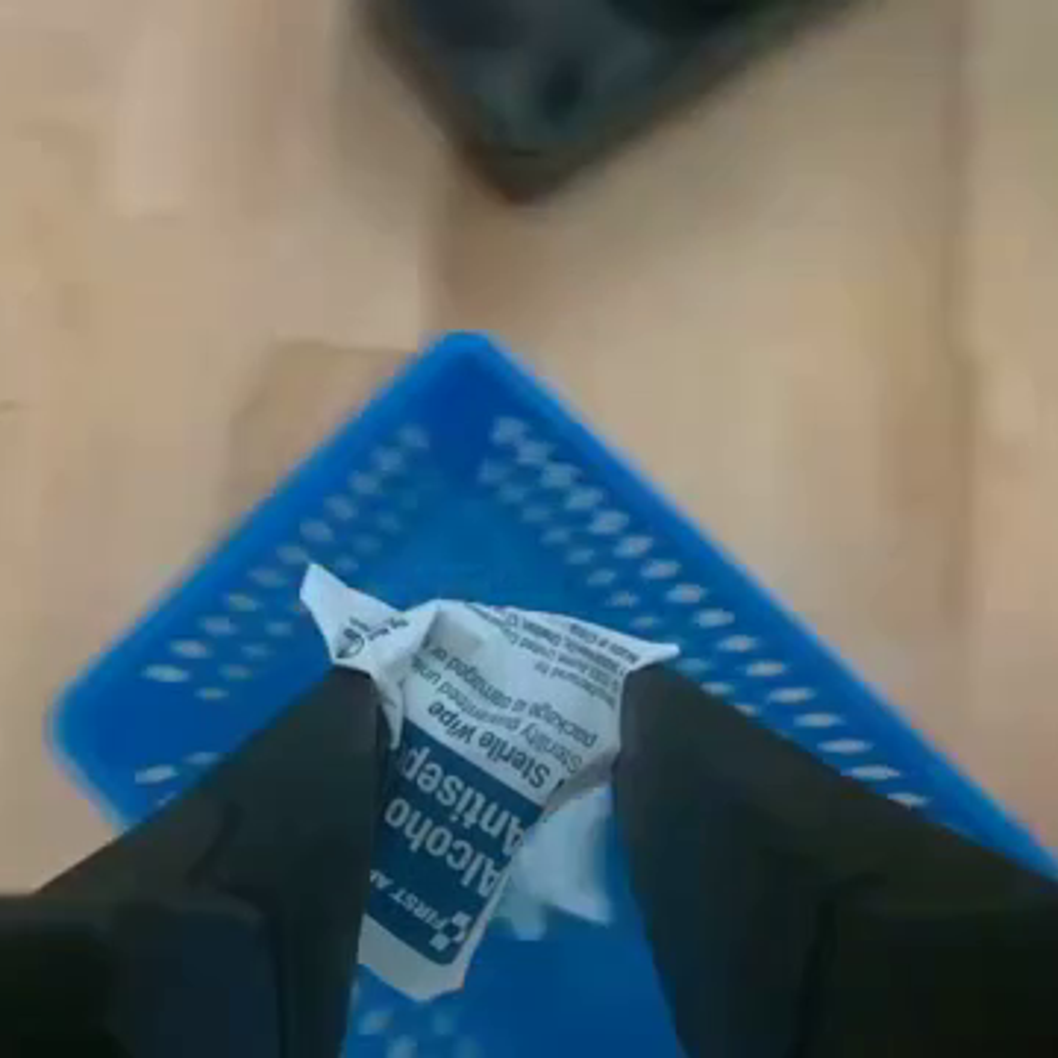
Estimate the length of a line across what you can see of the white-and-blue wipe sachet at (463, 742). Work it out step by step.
True span ≈ 4.5 cm
Edge pixels: (412, 997), (492, 605)
Span in pixels = √((492 - 412)² + (997 - 605)²) = 400 px
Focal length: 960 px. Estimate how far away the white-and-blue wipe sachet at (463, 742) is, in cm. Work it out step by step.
Distance from the camera = focal length × true span / span in pixels = 960 × 4.5 / 400 = 10.8 cm
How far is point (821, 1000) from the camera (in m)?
0.06
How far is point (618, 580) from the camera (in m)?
0.21
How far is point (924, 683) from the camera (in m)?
0.23
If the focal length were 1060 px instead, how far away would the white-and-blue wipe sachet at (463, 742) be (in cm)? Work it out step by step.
Distance from the camera = focal length × true span / span in pixels = 1060 × 4.5 / 400 = 11.9 cm
